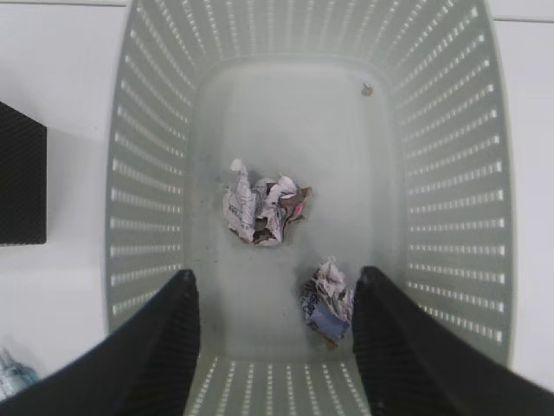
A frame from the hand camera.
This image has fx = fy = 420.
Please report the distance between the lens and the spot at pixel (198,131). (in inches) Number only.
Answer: 10.1
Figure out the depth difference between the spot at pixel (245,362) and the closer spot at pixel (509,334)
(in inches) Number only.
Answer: 3.0
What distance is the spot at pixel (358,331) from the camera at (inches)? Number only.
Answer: 4.4
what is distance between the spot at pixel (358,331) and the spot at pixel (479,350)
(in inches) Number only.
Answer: 3.6
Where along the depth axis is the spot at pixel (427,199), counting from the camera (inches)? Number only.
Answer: 8.9
